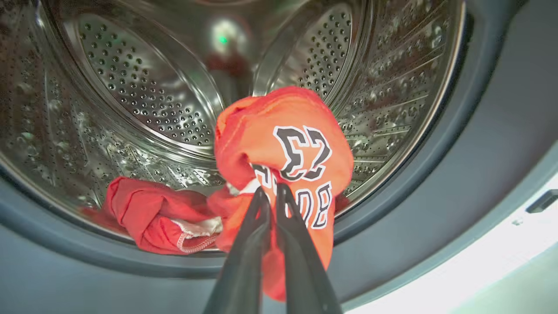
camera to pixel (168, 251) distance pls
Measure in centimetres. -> Estimated at 19.0 cm.
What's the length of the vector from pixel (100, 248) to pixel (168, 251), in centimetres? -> It's about 5.2 cm.
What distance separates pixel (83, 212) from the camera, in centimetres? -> The camera is 16.7 cm from pixel (83, 212).
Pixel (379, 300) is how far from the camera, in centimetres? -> The camera is 16.7 cm from pixel (379, 300).
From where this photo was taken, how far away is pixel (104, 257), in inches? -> Somewhere near 6.4 in.
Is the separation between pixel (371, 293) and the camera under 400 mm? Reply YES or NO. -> YES
